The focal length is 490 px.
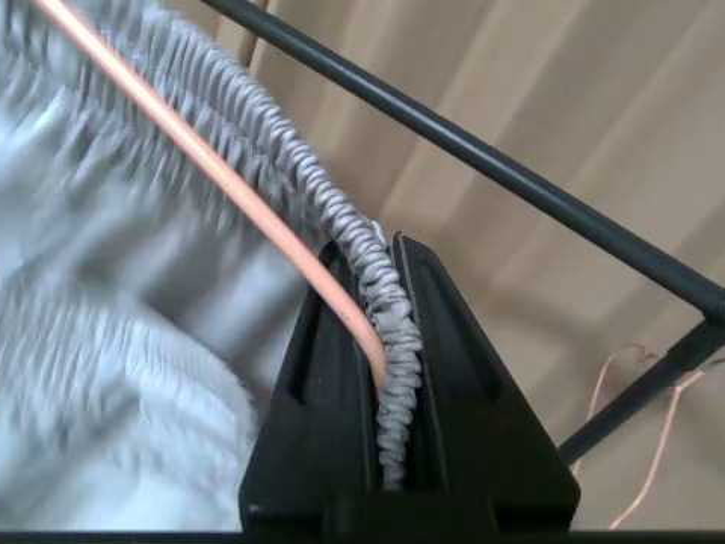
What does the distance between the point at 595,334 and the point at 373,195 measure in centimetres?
36.6

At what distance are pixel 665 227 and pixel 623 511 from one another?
508 millimetres

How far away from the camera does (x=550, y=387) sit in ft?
2.494

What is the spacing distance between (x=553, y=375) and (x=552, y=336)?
0.233 ft

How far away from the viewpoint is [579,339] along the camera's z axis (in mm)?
709

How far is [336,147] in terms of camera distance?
684 millimetres

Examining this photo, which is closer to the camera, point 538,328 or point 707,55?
point 707,55

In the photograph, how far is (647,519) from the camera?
0.817 metres

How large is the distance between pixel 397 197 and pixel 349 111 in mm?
134

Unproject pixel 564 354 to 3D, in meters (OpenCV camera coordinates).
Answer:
(0.294, 0.120, 0.727)

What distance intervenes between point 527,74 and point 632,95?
0.370 feet

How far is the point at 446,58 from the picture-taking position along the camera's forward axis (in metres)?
0.595

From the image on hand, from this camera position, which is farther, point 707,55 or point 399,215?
point 399,215

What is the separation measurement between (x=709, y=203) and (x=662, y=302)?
0.476ft

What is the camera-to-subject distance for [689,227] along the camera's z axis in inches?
23.30

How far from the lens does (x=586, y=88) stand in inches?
21.98

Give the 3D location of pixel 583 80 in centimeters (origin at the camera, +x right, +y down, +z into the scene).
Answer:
(24.7, -21.3, 55.7)

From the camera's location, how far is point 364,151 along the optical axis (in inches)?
26.62

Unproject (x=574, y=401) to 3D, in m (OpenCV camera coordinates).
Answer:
(0.323, 0.197, 0.759)

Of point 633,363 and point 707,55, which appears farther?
point 633,363

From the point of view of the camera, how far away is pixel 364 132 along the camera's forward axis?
662 mm
